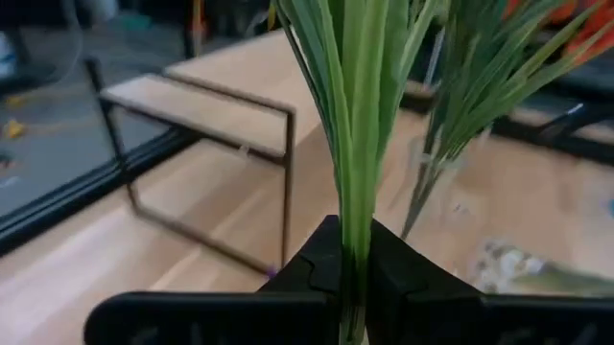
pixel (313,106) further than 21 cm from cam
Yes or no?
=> Yes
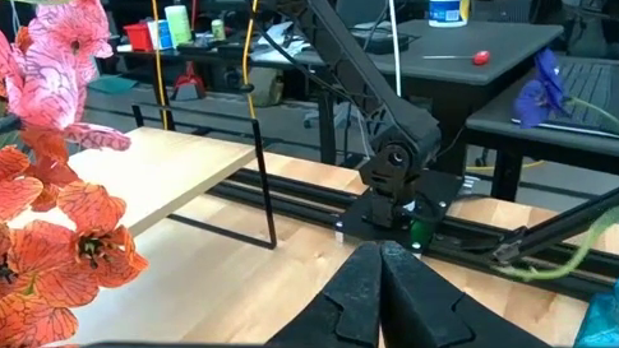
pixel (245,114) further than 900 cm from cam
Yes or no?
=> No
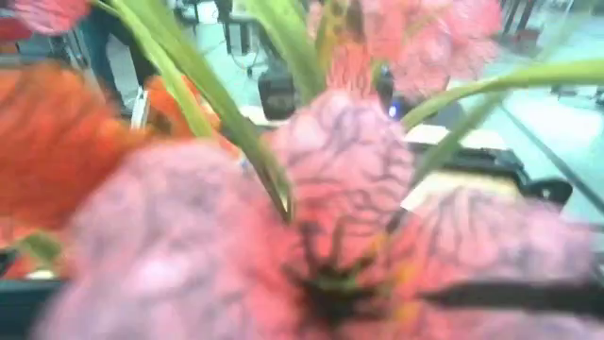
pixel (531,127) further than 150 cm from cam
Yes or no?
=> Yes
